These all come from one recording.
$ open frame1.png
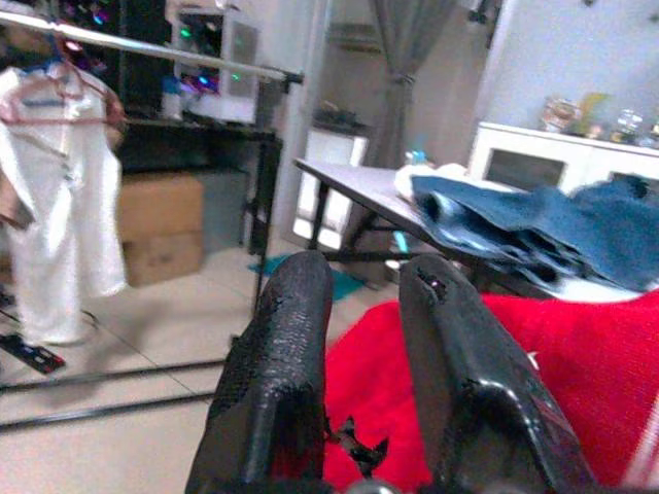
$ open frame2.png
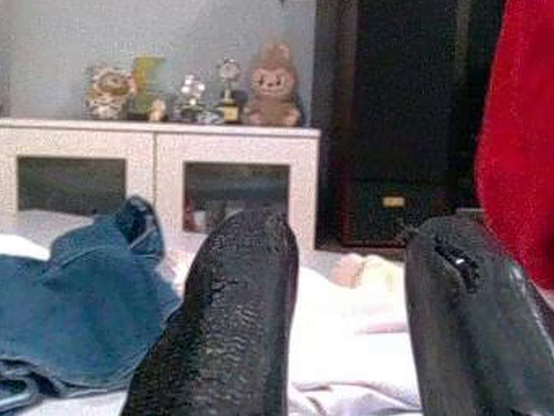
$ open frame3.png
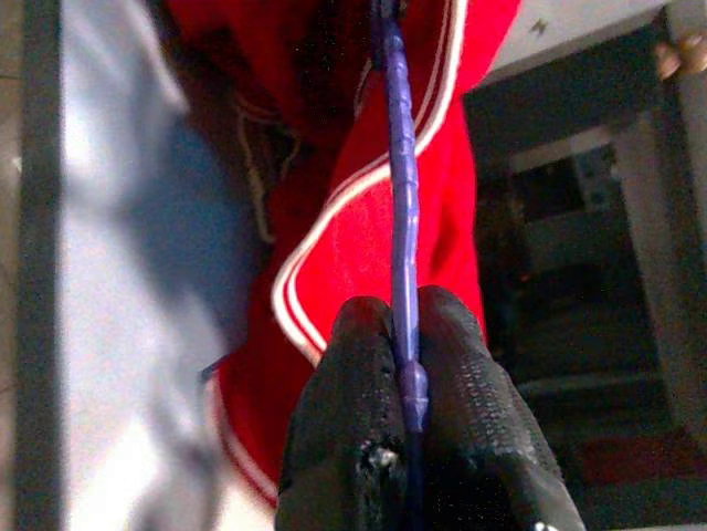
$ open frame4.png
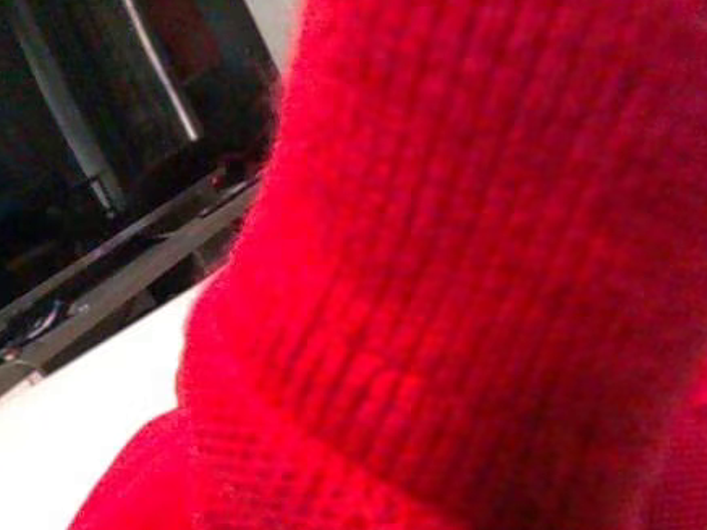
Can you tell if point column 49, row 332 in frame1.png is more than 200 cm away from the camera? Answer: no
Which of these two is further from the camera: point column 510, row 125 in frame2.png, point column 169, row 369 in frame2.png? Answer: point column 510, row 125 in frame2.png
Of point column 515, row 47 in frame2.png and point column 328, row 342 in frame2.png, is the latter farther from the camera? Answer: yes
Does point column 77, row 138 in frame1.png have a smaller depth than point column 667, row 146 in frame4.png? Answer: no
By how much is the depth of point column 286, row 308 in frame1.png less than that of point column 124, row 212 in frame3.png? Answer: 7 cm
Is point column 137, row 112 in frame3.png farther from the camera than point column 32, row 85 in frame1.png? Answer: no
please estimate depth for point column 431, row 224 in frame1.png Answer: 55 cm
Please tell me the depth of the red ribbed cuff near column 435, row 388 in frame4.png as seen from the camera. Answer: 8 cm
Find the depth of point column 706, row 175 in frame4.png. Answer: 8 cm
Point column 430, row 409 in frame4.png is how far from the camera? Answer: 8 cm
